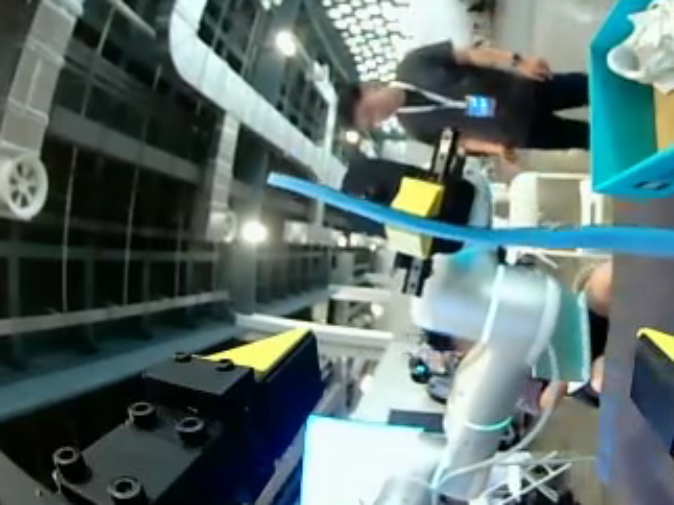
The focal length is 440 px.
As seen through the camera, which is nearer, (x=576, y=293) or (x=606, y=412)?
(x=606, y=412)

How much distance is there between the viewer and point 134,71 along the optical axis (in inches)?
183.95

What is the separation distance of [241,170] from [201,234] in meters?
1.180

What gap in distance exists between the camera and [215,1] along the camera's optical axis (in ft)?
17.680

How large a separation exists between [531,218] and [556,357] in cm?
105.1

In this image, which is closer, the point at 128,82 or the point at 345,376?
the point at 128,82

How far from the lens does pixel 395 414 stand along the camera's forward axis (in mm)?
5147

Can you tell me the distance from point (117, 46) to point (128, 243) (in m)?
2.330

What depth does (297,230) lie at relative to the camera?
7.513m

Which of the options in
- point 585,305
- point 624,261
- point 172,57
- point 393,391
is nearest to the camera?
point 624,261

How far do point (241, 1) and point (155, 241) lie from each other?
11.759 ft

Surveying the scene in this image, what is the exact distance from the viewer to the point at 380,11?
671.3 cm

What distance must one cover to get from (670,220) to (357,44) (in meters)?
7.514

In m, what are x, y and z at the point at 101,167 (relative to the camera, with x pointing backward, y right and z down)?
(-4.653, -2.887, -0.816)

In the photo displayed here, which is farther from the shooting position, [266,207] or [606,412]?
[266,207]

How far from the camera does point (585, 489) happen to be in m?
2.609

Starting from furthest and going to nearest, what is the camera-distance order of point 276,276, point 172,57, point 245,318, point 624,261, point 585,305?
point 276,276
point 245,318
point 172,57
point 585,305
point 624,261

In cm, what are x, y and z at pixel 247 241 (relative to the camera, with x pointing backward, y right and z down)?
(-672.1, -139.7, -13.9)

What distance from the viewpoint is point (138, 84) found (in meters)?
4.800

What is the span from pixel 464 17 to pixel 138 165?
5.671 metres

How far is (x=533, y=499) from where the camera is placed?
307.5cm

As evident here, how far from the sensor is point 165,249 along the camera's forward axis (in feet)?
19.200

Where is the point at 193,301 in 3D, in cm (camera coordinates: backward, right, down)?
(-621.8, -214.4, 75.8)
